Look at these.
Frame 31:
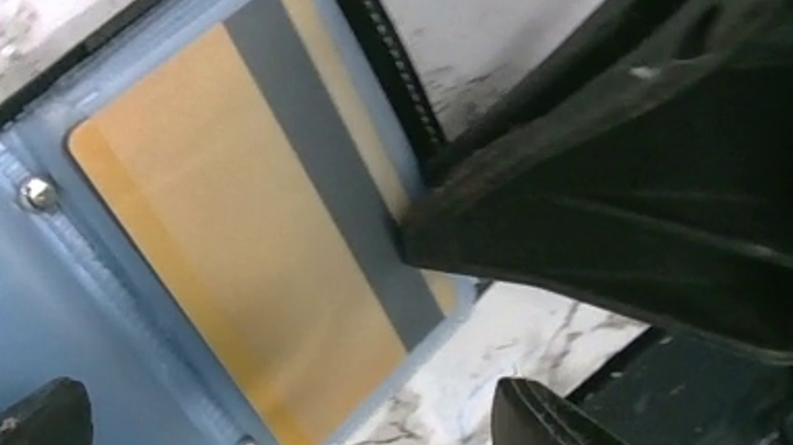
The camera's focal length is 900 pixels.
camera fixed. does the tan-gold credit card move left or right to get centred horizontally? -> Right.
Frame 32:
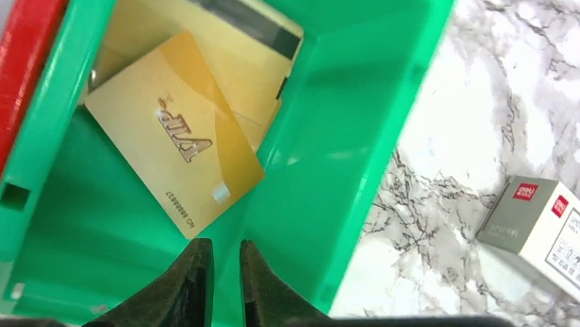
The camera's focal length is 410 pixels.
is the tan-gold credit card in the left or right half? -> Left.
